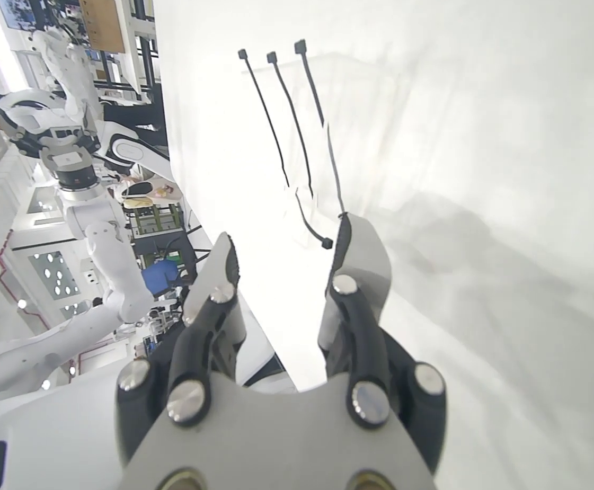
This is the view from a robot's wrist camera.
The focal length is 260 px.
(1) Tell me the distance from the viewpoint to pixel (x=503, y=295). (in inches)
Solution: Roughly 4 inches.
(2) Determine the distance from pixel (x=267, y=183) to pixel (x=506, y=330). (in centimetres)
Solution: Roughly 21 centimetres.
